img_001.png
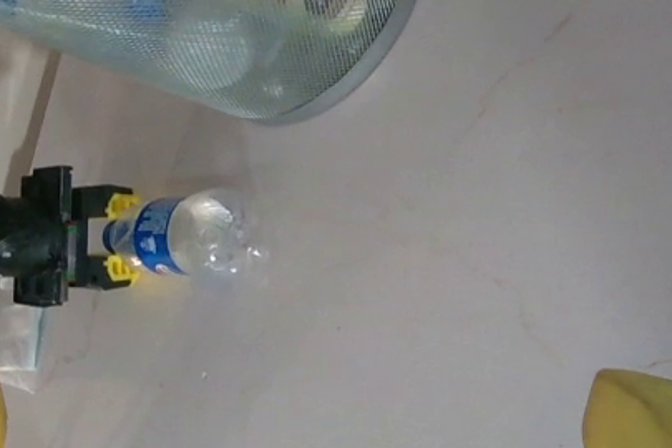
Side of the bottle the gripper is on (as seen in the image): right
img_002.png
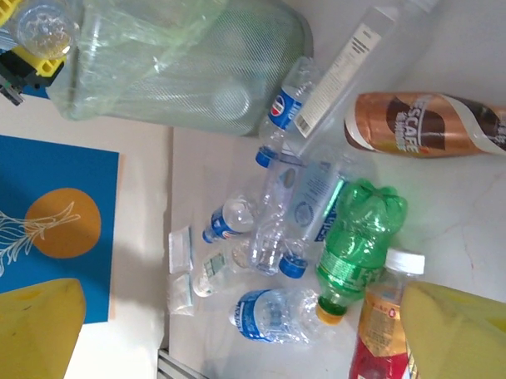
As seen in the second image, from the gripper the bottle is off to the right.
